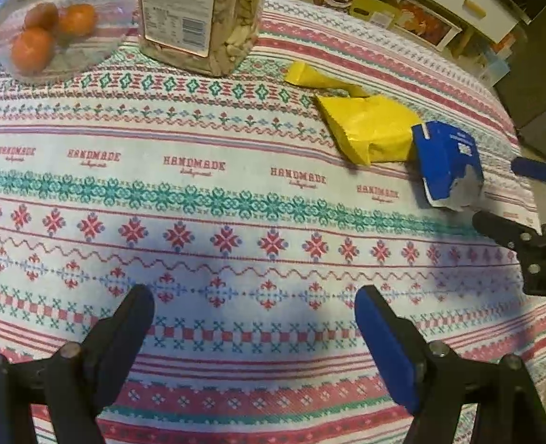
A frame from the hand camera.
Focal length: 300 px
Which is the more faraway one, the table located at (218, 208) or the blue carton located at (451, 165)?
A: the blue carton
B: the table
A
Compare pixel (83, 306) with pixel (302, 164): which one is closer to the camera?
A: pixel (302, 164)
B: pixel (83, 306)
B
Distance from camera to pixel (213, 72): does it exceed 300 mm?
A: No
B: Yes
A
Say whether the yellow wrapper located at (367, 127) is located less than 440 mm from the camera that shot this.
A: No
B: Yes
B
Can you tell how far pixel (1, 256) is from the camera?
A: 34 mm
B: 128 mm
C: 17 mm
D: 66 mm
B
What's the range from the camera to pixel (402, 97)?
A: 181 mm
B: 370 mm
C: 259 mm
C
